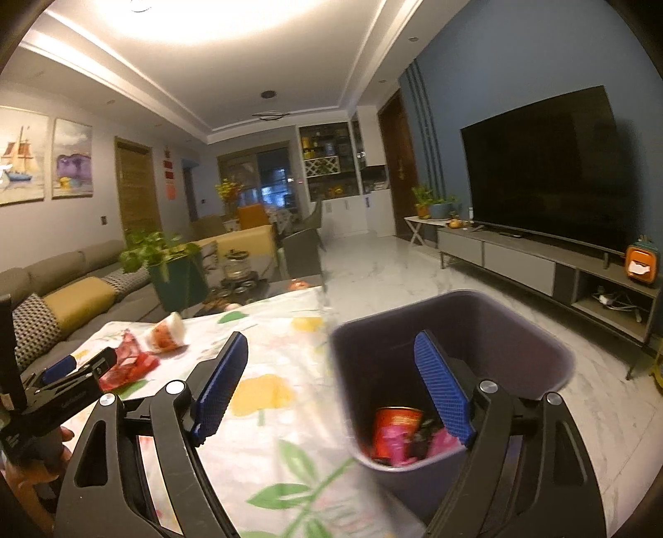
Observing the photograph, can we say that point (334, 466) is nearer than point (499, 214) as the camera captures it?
Yes

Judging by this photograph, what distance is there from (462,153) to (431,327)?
2398 millimetres

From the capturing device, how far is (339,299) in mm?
2065

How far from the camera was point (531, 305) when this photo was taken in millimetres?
1246

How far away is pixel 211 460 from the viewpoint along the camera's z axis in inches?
6.92

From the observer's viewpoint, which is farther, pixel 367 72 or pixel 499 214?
pixel 367 72

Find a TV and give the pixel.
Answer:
(547, 170)

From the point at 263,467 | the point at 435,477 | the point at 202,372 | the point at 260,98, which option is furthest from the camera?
the point at 260,98

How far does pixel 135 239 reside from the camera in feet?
1.88

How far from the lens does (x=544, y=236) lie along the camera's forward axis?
128.5 centimetres

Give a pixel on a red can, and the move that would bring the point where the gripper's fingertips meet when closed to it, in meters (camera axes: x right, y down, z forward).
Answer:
(402,416), offset (0.099, 0.171, 0.190)

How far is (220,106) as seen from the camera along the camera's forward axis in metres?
3.11

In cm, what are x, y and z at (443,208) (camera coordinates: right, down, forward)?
(111.1, -66.0, 237.5)

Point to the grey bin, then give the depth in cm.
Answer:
(518, 331), 24.1 cm

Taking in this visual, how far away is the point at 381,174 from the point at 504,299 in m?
3.60

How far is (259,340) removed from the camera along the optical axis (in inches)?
15.23

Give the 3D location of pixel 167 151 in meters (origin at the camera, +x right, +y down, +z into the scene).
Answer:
(-2.711, -1.994, 3.202)

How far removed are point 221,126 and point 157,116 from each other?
1765mm

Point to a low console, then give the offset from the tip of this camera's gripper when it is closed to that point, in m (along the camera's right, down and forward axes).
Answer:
[539,265], offset (1.109, -0.080, 0.926)

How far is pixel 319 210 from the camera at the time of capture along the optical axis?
394.1 centimetres

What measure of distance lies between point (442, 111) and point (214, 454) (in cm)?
298.6
